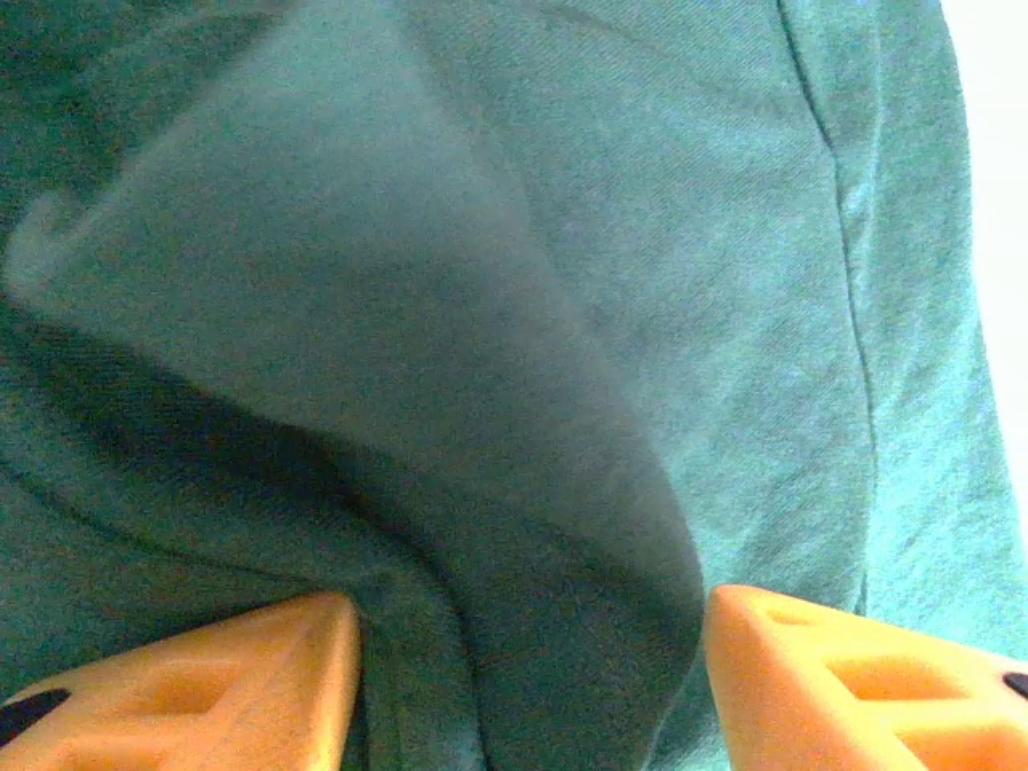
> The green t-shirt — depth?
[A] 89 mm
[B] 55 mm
A
